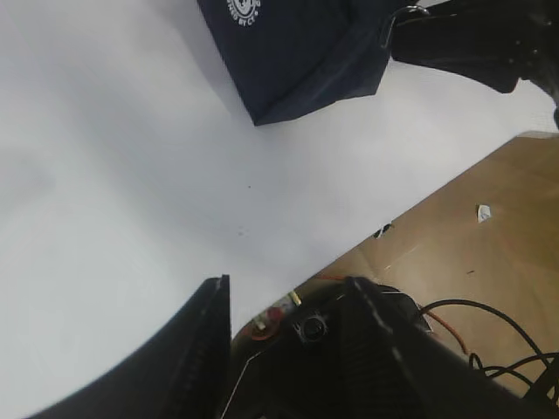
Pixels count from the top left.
1. what is distance between the bag at (297,52) and the point at (239,200)
[centimetres]
approx. 13.4 centimeters
2. How far is the point at (86,167) away from the point at (287,287)? [centimetres]
approx. 18.8 centimeters
3. How far does the camera sit from the bag at (297,52)? [centimetres]
approx. 28.6 centimeters
4. How far off is the point at (107,96) from whoever took this picture? [centimetres]
approx. 35.5 centimeters
5. Find the real distance, not the image one, between the point at (467,82) and the point at (107,96). [centimetres]
approx. 34.1 centimeters
6. Which one is more in the foreground, the point at (467,82) or the point at (287,287)?
the point at (287,287)
7. What is the distance between the point at (459,309) and the point at (470,246), measured point to point? [centimetres]
approx. 18.3 centimeters
